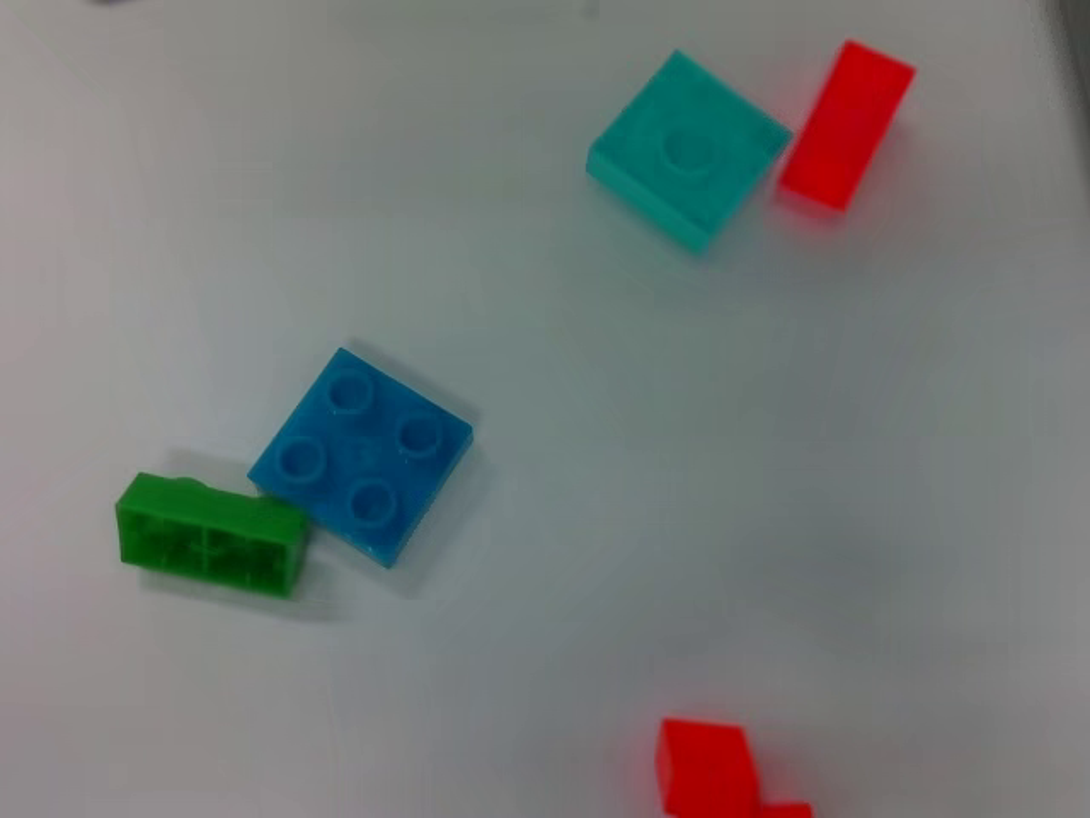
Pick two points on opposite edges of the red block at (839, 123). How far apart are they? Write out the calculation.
Real size: about 1.5 cm
Edge pixels: (813, 111), (878, 142)
Size in pixels = sqrt((878 - 813)^2 + (142 - 111)^2) = 72 px
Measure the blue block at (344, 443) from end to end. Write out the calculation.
Real size: about 3.0 cm
Edge pixels: (296, 412), (432, 499)
Size in pixels = sqrt((432 - 296)^2 + (499 - 412)^2) = 161 px
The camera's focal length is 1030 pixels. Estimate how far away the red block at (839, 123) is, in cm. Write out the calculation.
Distance from the camera = focal length * real size / size in pixels = 1030 * 1.5 / 72 = 21.5 cm
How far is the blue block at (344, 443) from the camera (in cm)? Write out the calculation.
Distance from the camera = focal length * real size / size in pixels = 1030 * 3.0 / 161 = 19.2 cm
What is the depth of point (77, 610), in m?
0.191
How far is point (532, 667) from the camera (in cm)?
19.5
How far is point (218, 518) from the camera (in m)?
0.182
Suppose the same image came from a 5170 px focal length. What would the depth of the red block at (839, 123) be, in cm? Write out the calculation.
Distance from the camera = focal length * real size / size in pixels = 5170 * 1.5 / 72 = 107.7 cm
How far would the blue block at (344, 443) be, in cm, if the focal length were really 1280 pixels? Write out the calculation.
Distance from the camera = focal length * real size / size in pixels = 1280 * 3.0 / 161 = 23.9 cm
